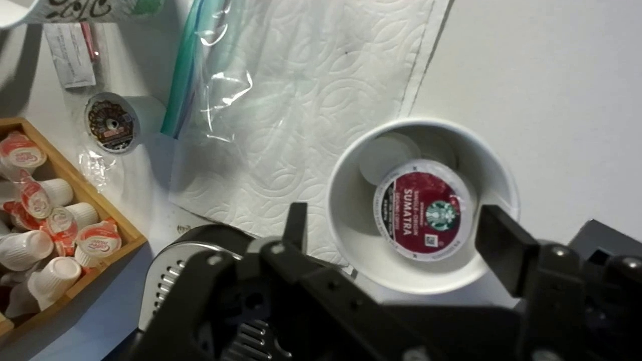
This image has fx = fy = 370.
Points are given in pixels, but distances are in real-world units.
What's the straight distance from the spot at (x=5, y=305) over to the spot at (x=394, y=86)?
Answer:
39.4 centimetres
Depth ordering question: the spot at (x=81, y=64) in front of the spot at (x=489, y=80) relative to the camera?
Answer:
No
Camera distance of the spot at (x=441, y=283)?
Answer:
19.9 centimetres
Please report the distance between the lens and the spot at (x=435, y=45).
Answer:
26.4 centimetres
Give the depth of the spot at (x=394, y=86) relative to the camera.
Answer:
27.5 centimetres
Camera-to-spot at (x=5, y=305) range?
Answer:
33.6 centimetres
